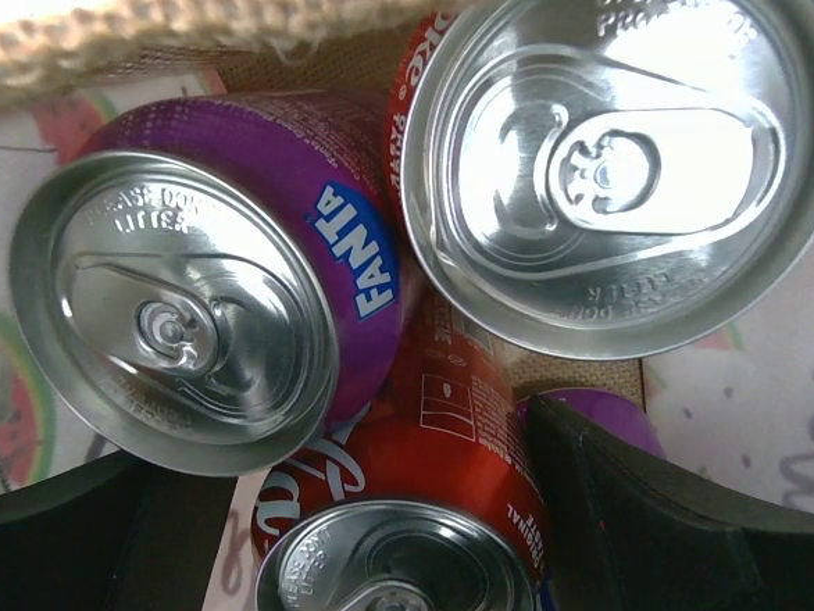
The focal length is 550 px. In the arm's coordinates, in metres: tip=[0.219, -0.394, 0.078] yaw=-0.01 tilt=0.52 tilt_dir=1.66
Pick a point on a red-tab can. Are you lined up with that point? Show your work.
Red-tab can: at (420, 572)
Going straight down, the gripper lands at: (384, 408)
Gap right in the image ≈ 0.012 m
Gap up in the image ≈ -0.006 m
Image right, in the arm's axes = (cos(yaw), sin(yaw)) = (cos(-0.01), sin(-0.01)) = (1.000, -0.010)
Image up, in the arm's axes = (-sin(yaw), cos(yaw)) = (0.010, 1.000)
Move = gap right × image right + gap up × image up = 0.012 × (1.000, -0.010) + (-0.006) × (0.010, 1.000) = (0.012, -0.006) m
New position = tip + move = (0.219, -0.394) + (0.012, -0.006) = (0.231, -0.400) m
Distance to move = √(0.012² + (-0.006)²) = 0.013 m
Lined up (within 0.02 m)? 0.013 < 0.02, so yes
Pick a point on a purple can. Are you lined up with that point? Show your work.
Purple can: at (216, 283)
Going straight down, the gripper lands at: (384, 408)
Gap right in the image ≈ -0.017 m
Gap up in the image ≈ 0.050 m
Image right, in the arm's axes = (cos(yaw), sin(yaw)) = (cos(-0.01), sin(-0.01)) = (1.000, -0.010)
Image up, in the arm's axes = (-sin(yaw), cos(yaw)) = (0.010, 1.000)
Move = gap right × image right + gap up × image up = -0.017 × (1.000, -0.010) + 0.050 × (0.010, 1.000) = (-0.017, 0.050) m
New position = tip + move = (0.219, -0.394) + (-0.017, 0.050) = (0.202, -0.344) m
Distance to move = √((-0.017)² + 0.050²) = 0.053 m
Lined up (within 0.02 m)? 0.053 ≥ 0.02, so no
